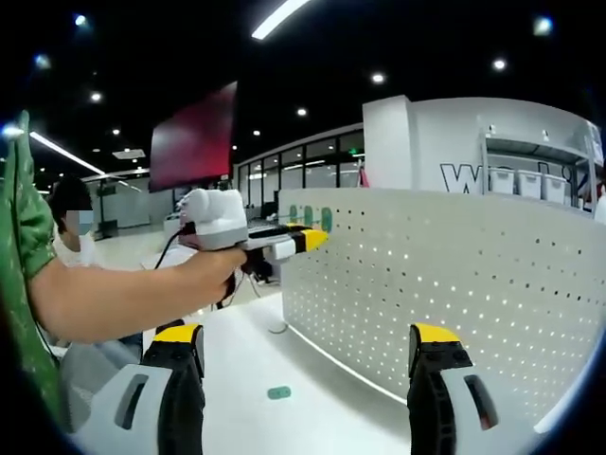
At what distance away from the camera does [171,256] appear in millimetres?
765

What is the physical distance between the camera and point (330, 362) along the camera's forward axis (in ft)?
1.263

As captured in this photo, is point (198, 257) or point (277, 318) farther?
point (277, 318)

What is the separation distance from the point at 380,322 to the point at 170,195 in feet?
20.766

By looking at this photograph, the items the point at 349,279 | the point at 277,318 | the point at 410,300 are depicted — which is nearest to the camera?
the point at 410,300

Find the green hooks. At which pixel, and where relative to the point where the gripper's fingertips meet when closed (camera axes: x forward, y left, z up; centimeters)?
(324, 218), offset (23.5, -2.1, 8.5)

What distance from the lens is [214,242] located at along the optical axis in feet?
0.713

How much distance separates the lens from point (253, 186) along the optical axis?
5.761m

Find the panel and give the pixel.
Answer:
(454, 284)

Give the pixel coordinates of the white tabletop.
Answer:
(246, 360)

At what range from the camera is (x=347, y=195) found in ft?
1.036

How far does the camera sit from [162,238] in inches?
170.72

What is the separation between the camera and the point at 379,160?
245.1 centimetres

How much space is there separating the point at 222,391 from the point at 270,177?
17.985ft

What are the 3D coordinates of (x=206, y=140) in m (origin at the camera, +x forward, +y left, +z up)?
(0.573, 0.342, 0.323)

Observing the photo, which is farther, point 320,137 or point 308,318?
point 320,137

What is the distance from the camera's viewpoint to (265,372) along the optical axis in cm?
35.3

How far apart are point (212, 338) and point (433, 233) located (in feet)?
1.787

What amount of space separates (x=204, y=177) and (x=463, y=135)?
2.739m

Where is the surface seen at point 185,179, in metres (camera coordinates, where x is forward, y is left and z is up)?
(0.650, 0.468, 0.213)
